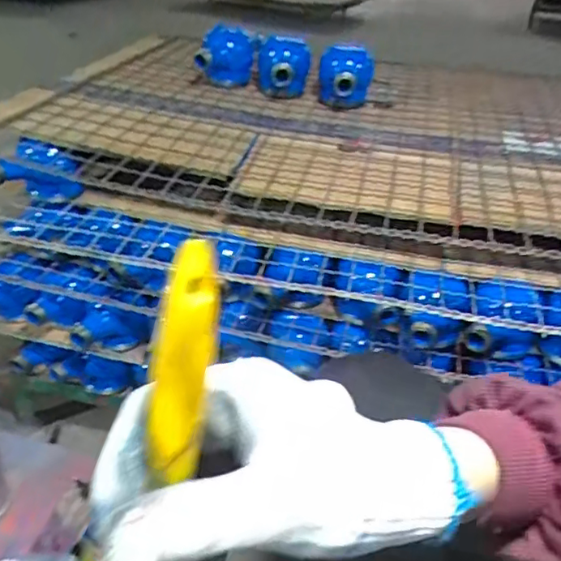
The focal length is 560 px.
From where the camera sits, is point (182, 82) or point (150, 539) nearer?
point (150, 539)

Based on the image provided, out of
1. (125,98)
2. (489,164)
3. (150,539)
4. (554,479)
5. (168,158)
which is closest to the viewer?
(150,539)

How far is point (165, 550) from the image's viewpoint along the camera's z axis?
175mm

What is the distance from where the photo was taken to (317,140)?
0.78 metres

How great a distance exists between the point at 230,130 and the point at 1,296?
1.323ft

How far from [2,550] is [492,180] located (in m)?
0.68

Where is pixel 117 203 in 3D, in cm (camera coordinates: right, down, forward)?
(-22.0, -10.5, 75.6)

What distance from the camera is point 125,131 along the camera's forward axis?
2.422ft

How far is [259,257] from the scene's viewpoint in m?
0.71

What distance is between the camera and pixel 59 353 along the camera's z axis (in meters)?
0.82

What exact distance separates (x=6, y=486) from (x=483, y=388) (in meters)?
0.48

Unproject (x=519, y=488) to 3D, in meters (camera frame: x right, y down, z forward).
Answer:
(0.114, 0.099, 0.267)

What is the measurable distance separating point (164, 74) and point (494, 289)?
640 mm

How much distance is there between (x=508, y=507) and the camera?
0.882ft

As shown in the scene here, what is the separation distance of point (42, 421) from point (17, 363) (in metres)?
0.24

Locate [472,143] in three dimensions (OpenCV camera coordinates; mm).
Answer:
(280, -201, 816)

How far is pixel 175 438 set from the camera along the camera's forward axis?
18.7 centimetres

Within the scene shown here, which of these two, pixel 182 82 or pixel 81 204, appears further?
pixel 182 82

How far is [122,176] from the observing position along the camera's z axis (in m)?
0.63

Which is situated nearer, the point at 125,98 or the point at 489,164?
the point at 489,164

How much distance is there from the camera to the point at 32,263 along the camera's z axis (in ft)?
2.65

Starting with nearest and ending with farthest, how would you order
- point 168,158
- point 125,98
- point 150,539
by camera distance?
point 150,539
point 168,158
point 125,98

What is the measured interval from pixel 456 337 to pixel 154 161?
0.44 metres
